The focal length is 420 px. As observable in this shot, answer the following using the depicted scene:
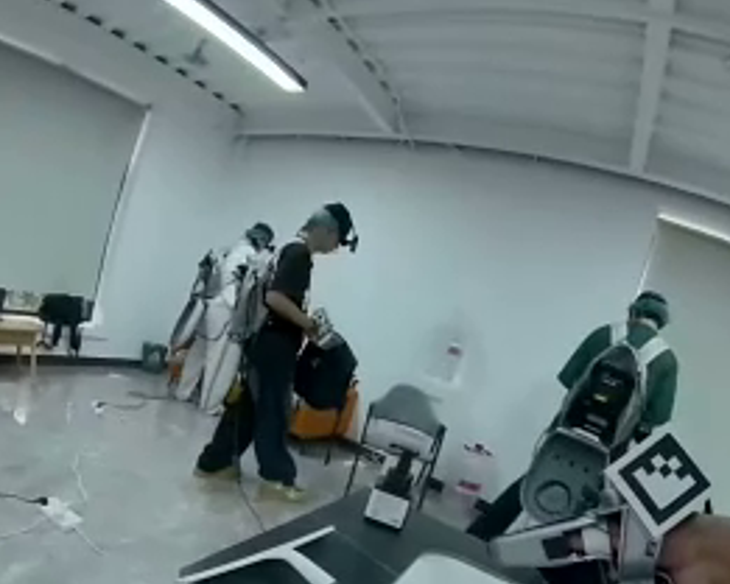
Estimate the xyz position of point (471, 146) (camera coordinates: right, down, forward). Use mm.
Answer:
(891, -1274, 3703)

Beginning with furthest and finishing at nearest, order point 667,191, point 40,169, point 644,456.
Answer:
1. point 40,169
2. point 667,191
3. point 644,456

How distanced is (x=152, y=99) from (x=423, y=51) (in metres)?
2.688

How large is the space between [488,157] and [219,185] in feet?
9.671

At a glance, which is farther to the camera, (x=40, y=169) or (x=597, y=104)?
(x=40, y=169)

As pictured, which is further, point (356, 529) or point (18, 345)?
point (18, 345)

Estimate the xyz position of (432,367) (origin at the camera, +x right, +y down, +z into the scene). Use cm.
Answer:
(54.0, 59.0, 334.1)

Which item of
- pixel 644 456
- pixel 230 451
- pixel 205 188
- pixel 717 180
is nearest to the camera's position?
pixel 644 456

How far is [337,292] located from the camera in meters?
3.951

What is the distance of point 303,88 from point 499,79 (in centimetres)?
135.0

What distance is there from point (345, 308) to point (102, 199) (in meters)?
2.627

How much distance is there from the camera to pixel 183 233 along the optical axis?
462.8cm

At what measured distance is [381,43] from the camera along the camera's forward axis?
2951mm

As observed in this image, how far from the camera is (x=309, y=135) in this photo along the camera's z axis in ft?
14.787

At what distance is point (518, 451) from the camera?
296.0 centimetres

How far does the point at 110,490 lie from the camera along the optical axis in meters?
1.714

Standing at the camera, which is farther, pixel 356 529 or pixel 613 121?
pixel 613 121

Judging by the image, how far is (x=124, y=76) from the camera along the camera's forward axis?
3.738 m

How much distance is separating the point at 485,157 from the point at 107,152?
11.302 feet

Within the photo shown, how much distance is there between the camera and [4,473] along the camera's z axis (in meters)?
1.530

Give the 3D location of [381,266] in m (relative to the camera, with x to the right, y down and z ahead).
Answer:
(0.145, -0.224, 3.811)

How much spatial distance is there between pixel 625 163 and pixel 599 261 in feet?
2.467

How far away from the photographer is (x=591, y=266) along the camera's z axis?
3090 millimetres
